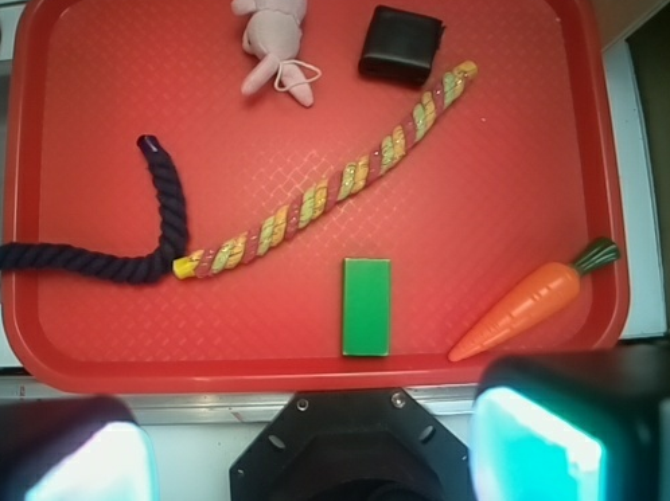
Q: distance between the green block at 367,306 and the red tray at 42,98?
Answer:
Around 269 mm.
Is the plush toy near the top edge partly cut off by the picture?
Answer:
Yes, it is
Compute the norm of the vector from pixel 34,203 to the black box at 401,46.
Answer:
That's roughly 268 mm.
Report the depth value at the red tray at 42,98.
Answer:
Its depth is about 297 mm.
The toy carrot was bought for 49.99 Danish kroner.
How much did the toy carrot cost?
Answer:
49.99 Danish kroner
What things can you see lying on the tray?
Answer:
Two ropes, a plush toy, a black case, a block and a carrot
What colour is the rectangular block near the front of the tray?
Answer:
The rectangular block is green.
